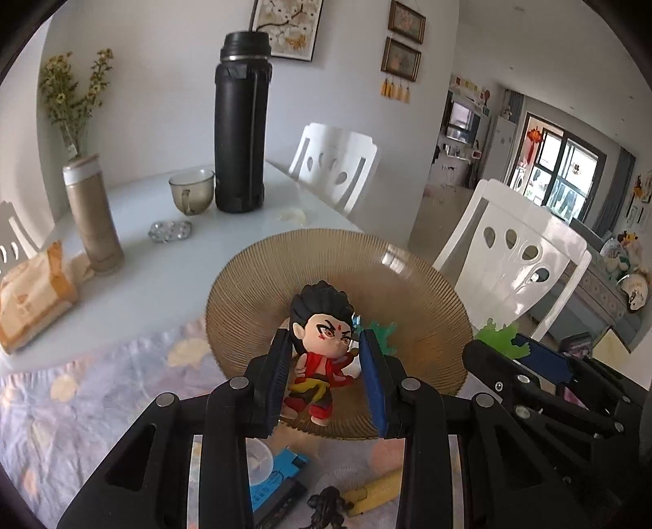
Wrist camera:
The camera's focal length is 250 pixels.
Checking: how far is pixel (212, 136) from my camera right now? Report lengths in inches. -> 29.1 in.
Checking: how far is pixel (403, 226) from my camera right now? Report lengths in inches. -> 66.6 in.
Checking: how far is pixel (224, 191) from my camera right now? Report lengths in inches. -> 18.7 in.
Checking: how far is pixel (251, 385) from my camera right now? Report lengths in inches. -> 3.1 in.
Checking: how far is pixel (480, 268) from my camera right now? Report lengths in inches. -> 22.3 in.
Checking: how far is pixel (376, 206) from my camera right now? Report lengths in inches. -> 55.7 in.
